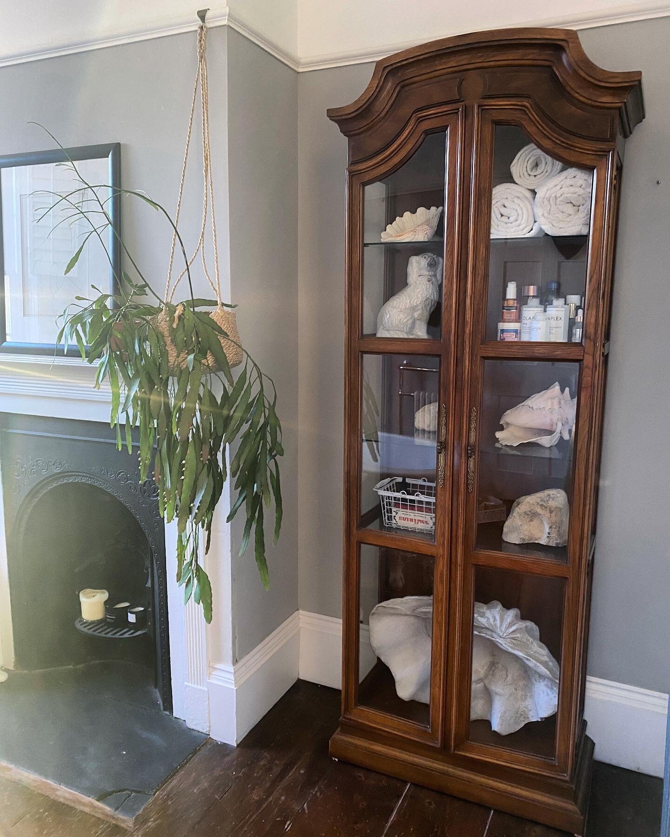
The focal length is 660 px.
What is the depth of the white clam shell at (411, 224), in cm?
176.6
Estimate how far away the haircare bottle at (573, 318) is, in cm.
164.0
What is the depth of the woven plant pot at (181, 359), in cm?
171.0
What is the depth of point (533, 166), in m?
1.631
